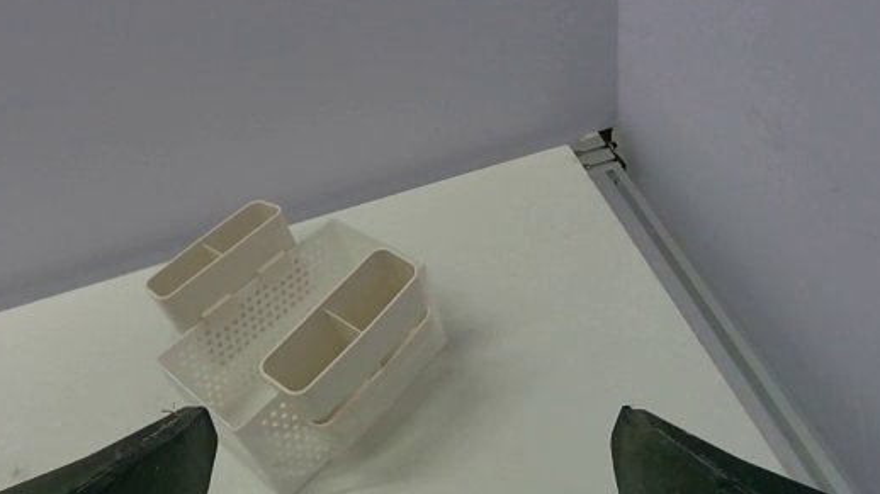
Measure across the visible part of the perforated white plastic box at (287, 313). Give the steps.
Real size ~ 18.6 cm
Endpoints: (229, 246), (378, 418)
Apparent size = sqrt((378 - 229)**2 + (418 - 246)**2) = 228 px
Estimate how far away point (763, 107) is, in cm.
48.5
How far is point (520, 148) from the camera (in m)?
0.802
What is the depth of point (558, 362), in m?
0.559
